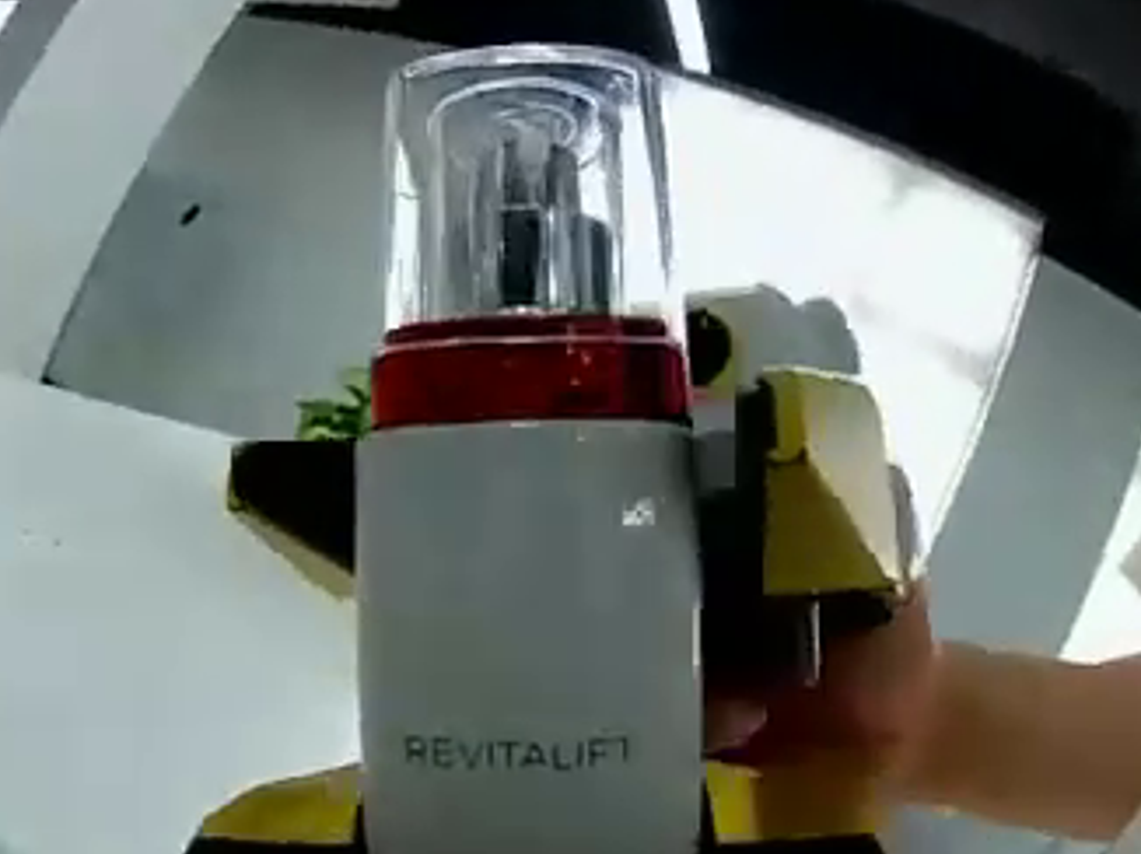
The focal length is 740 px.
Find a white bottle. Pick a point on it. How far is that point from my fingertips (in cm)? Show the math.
Where the fingertips would meet: pixel (504, 716), depth ≈ 12.4 cm
White bottle: pixel (526, 481), depth ≈ 7.5 cm
Forward = object depth − fingertip depth = 7.5 − 12.4 = -4.9 cm
Right of the fingertips ≈ 0.3 cm
Down from the fingertips ≈ -4.5 cm
Straight-line distance = √(forward² + right² + down²) = √((-4.9)² + 0.3² + (-4.5)²) = 6.7 cm
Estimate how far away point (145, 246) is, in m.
3.262
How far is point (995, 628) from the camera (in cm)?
211.4
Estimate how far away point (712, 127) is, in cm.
272.6
